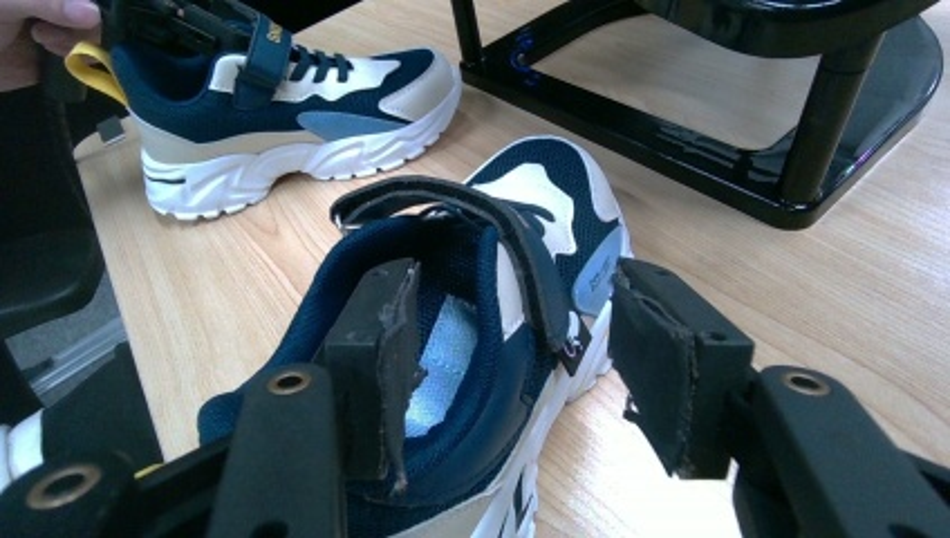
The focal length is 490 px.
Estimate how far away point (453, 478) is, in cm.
11.9
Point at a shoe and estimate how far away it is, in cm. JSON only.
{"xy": [516, 240], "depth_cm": 13.5}
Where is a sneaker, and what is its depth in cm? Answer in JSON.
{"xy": [267, 110], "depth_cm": 28.9}
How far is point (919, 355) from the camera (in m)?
0.181
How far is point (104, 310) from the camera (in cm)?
123.8
